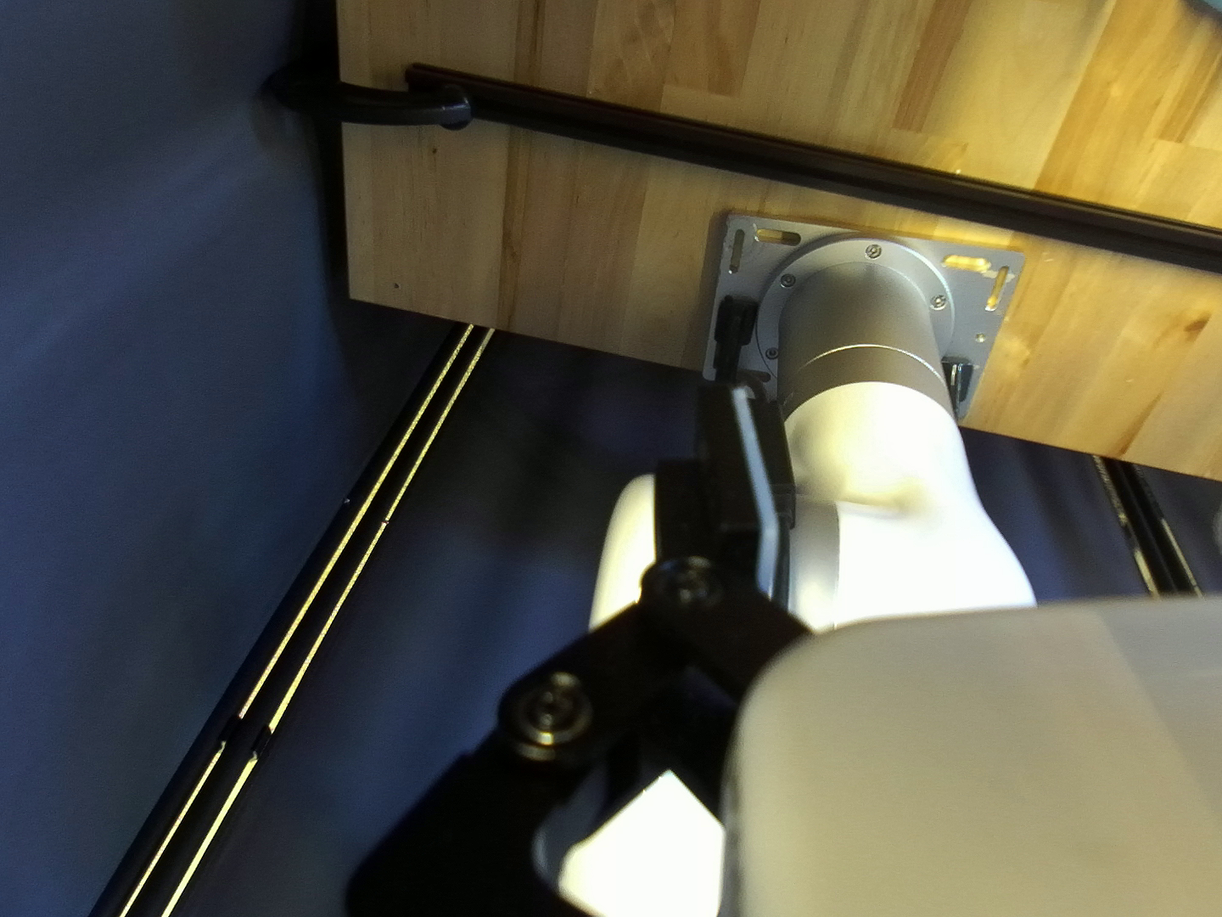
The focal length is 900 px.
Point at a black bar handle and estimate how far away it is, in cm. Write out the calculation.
Pixel: (321, 97)
Endpoints: (265, 86), (471, 113)
Size in pixels = √((471 - 265)² + (113 - 86)²) = 208 px
Physical size ≈ 12.0 cm
Distance from the camera = focal length × physical size / size in pixels = 900 × 12.0 / 208 = 51.9 cm
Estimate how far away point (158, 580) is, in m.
0.519
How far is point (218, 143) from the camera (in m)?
0.482
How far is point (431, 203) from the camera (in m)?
0.587
